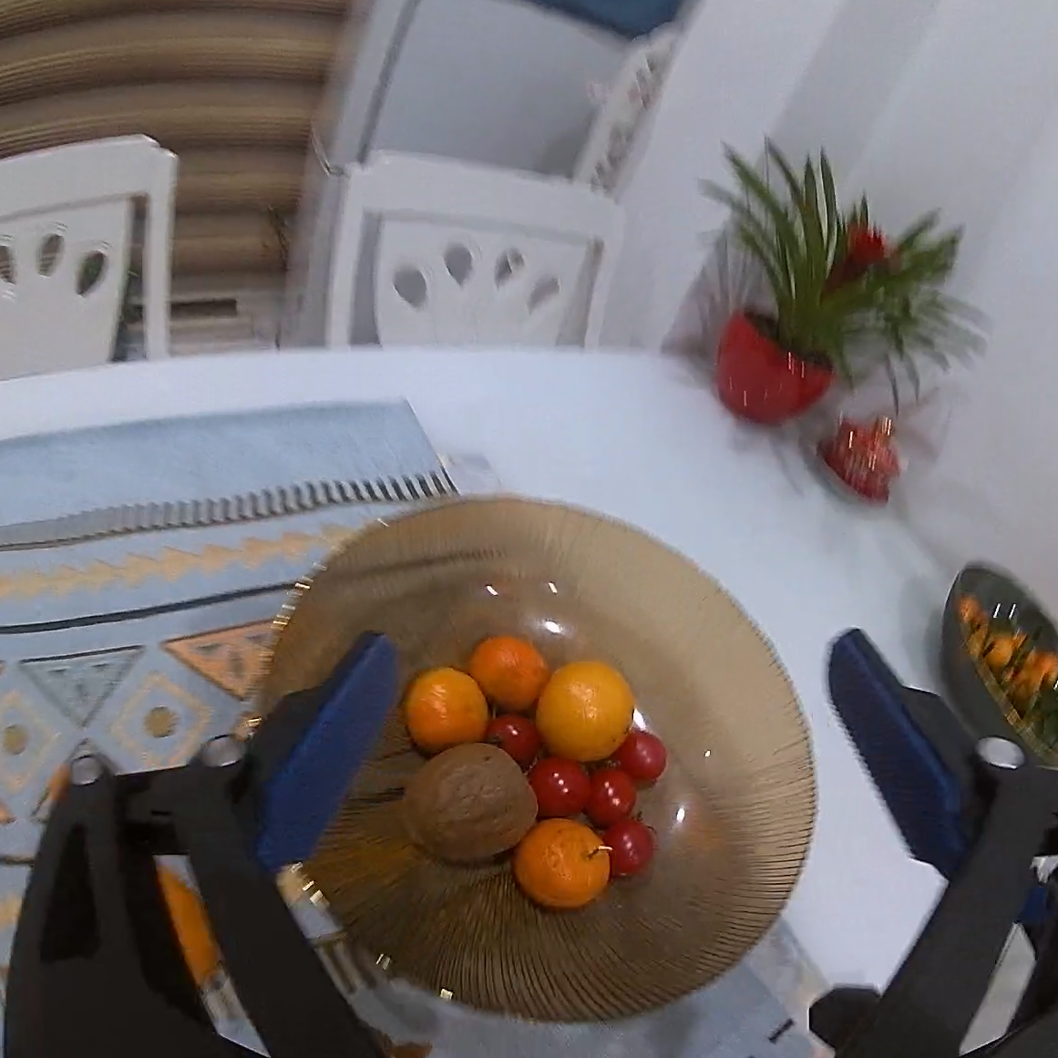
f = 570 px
1. If a gripper can open just wide enough to grasp the orange at [560, 862], can it open wide enough to grasp the red pot at [763, 381]?
no
2. Should I tell someone to clear more table space for the red pot at [763, 381] than for the orange at [560, 862]?
yes
